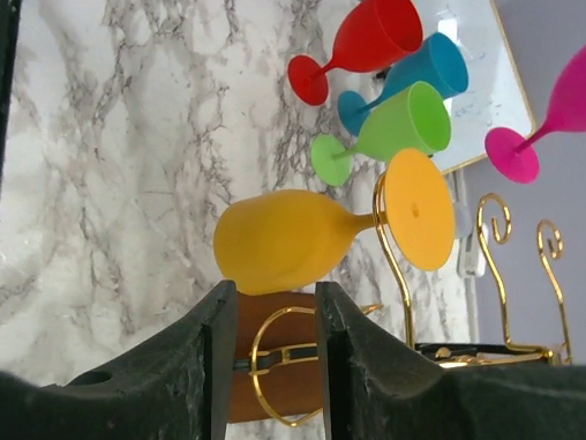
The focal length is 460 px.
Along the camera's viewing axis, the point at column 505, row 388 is 1.3 in out.
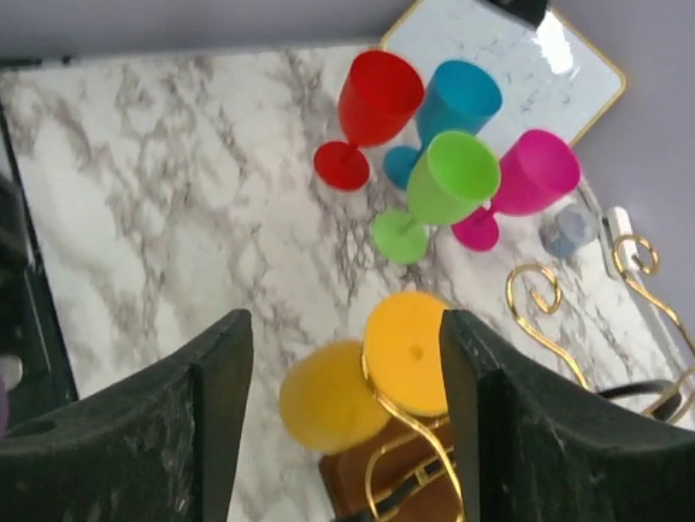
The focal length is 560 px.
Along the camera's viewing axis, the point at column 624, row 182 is 31.7 in out.
